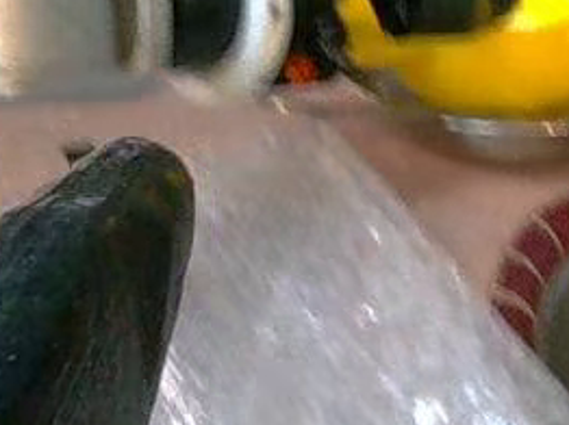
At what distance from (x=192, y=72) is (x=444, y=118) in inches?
4.18

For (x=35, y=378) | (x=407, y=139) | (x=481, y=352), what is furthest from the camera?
(x=407, y=139)

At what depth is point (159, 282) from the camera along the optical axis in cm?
9.1

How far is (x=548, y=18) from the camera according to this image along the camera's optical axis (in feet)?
1.033

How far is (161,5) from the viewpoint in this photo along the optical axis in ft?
0.821

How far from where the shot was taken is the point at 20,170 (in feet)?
1.294

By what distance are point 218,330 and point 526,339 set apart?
0.098 meters

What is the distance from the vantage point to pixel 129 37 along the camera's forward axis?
246 millimetres

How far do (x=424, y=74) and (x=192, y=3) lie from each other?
10.9cm

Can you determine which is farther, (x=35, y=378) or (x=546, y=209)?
(x=546, y=209)

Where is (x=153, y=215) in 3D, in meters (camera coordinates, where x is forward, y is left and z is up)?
(0.090, 0.013, 0.000)

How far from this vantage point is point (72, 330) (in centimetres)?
7.2

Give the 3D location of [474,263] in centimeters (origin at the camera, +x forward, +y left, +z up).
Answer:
(29.4, -6.4, -1.7)

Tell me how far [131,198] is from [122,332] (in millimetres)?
13

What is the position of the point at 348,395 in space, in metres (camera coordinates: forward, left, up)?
(0.225, -0.016, -0.046)

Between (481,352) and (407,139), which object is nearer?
(481,352)

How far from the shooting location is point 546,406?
209 mm

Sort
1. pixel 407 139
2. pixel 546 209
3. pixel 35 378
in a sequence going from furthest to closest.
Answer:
pixel 407 139 → pixel 546 209 → pixel 35 378

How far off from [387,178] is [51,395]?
27.7cm

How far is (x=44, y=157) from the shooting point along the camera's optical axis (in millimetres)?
403

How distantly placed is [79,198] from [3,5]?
157mm

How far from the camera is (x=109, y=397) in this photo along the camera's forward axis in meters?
0.080
